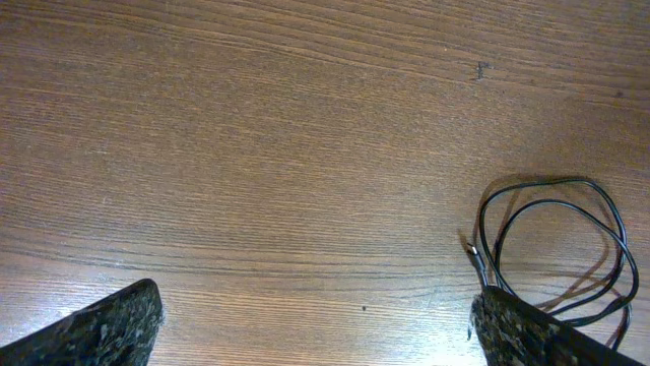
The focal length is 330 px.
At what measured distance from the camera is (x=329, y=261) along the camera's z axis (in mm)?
251

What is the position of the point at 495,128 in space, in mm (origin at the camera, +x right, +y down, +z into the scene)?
(128, -42, 249)

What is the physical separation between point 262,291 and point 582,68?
0.975 feet

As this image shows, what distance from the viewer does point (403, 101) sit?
9.42 inches

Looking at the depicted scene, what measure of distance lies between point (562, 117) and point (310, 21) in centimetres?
20.5

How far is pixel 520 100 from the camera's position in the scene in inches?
9.76

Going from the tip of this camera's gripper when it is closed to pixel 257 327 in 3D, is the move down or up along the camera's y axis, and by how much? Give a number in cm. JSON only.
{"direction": "down", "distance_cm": 7.7}

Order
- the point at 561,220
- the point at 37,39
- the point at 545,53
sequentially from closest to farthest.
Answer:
the point at 37,39 → the point at 545,53 → the point at 561,220

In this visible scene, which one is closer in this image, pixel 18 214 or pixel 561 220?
pixel 18 214

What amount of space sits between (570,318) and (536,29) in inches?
9.38

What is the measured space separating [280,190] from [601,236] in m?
0.267

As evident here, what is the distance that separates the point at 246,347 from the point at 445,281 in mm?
164

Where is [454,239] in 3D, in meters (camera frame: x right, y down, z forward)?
(0.101, 0.044, 0.258)

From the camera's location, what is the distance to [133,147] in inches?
8.88

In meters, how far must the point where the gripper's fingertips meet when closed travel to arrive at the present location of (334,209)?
0.151

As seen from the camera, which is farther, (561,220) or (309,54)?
(561,220)

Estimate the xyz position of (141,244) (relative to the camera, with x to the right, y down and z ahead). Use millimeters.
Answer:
(-132, 43, 235)

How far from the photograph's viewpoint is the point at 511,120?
24.9 centimetres

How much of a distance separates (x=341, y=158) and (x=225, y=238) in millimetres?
103

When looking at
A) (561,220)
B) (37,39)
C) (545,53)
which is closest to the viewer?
(37,39)

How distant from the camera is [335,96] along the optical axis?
0.234 meters

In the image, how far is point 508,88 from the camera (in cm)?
24.6

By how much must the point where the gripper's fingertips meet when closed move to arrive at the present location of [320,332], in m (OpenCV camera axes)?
(-0.003, 0.083, 0.163)

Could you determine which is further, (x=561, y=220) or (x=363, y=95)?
(x=561, y=220)

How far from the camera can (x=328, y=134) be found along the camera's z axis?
237 mm

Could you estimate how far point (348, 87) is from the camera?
9.22 inches

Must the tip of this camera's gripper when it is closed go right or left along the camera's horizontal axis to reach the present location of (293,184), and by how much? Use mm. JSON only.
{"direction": "left", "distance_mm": 23}
